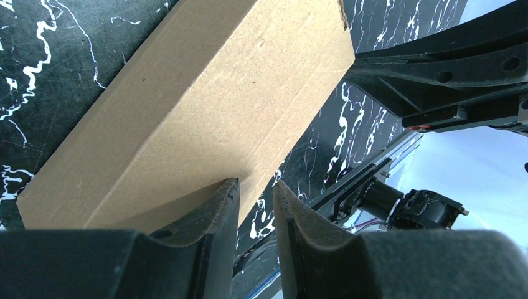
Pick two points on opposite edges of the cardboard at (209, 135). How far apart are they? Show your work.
Actual size ≈ 9.9 cm
Edge pixels: (124, 66), (267, 182)
Size in pixels = √((267 - 124)² + (182 - 66)²) = 184 px
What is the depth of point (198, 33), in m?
0.114
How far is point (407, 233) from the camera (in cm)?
3.3
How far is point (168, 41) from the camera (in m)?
0.120
